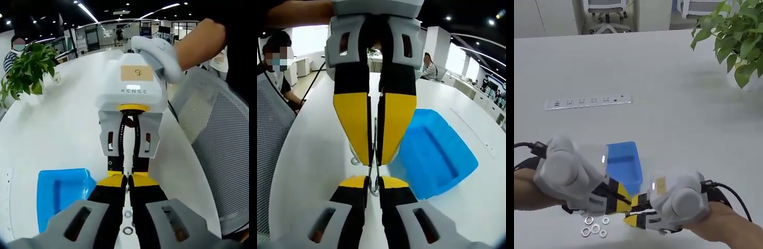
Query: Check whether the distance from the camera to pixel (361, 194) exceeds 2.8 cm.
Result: yes
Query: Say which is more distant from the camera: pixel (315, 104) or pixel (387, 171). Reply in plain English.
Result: Of pixel (315, 104) and pixel (387, 171), the one farther from the camera is pixel (315, 104).
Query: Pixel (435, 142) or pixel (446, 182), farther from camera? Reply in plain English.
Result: Of the pair pixel (435, 142) and pixel (446, 182), the one farther out is pixel (435, 142).
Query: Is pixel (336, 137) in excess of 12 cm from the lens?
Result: yes
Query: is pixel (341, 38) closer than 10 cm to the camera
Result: yes
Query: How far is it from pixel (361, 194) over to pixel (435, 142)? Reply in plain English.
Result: The segment joining pixel (361, 194) and pixel (435, 142) has a length of 21 cm.
